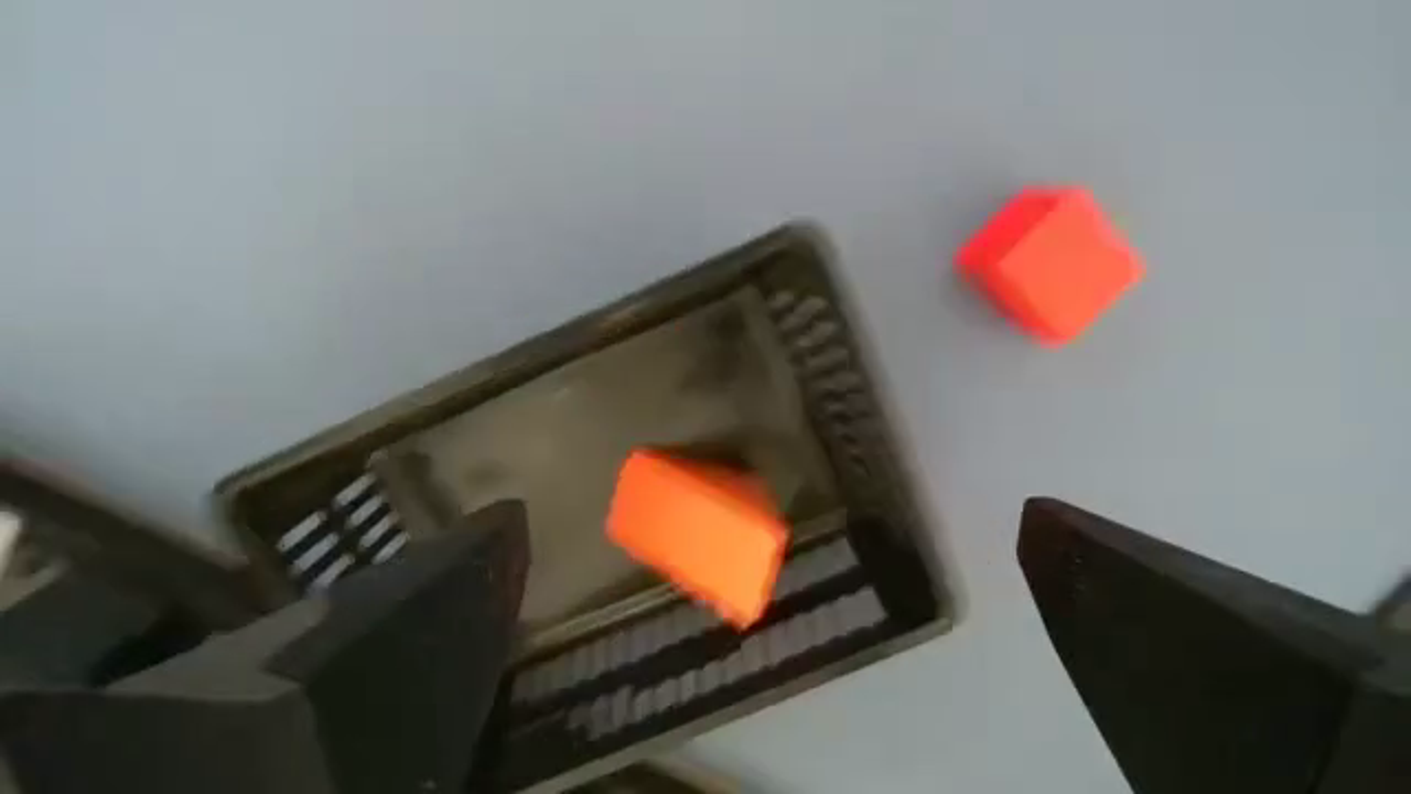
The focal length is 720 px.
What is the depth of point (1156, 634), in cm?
7.7
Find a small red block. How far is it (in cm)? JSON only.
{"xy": [1050, 261], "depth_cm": 18.9}
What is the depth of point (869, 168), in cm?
20.7
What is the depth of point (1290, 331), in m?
0.231
